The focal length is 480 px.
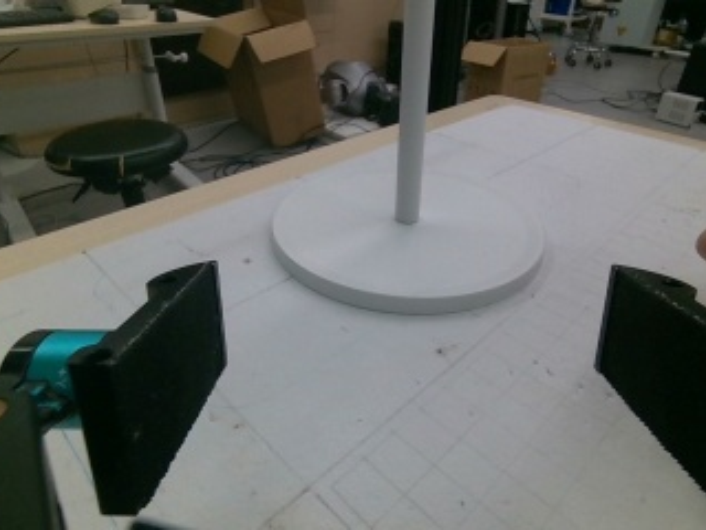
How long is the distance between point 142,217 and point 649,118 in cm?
335.2

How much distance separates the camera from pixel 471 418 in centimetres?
22.8

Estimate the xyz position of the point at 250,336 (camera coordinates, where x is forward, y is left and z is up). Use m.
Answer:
(0.276, 0.059, -0.041)

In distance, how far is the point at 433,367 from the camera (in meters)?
0.26

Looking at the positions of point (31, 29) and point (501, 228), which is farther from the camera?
point (31, 29)

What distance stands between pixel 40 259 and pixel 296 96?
2060mm

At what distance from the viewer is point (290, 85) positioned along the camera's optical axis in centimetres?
219.7

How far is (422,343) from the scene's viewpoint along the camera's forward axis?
0.27m

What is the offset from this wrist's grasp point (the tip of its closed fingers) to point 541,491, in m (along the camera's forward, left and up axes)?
(0.084, -0.067, -0.087)

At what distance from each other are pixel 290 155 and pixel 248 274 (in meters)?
2.00

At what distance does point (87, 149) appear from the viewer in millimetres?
1078

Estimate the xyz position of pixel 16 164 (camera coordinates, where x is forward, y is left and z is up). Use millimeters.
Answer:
(2106, 1465, 438)

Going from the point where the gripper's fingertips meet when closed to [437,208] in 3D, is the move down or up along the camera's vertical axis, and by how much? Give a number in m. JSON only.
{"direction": "up", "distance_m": 0.053}

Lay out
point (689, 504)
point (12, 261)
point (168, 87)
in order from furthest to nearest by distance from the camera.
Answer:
point (168, 87)
point (12, 261)
point (689, 504)

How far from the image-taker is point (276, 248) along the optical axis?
1.127 feet

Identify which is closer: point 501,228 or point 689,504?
point 689,504

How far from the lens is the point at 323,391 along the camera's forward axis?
0.24 metres

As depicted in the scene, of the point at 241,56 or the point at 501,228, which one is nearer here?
the point at 501,228

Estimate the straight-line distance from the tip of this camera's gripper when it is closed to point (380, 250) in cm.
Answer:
22.1

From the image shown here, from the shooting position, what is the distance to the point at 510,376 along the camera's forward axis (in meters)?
0.25

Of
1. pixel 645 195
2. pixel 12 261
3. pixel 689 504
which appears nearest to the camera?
pixel 689 504

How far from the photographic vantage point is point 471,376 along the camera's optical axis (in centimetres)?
25.1

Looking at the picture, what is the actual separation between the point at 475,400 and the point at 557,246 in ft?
0.58

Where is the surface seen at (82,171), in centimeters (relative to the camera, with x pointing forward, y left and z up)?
(104.7, 58.5, 20.4)

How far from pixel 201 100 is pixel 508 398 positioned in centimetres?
272.8

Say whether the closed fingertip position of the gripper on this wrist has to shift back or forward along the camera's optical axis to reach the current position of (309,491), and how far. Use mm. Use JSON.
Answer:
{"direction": "forward", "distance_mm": 84}

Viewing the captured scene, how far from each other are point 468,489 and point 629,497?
67 mm
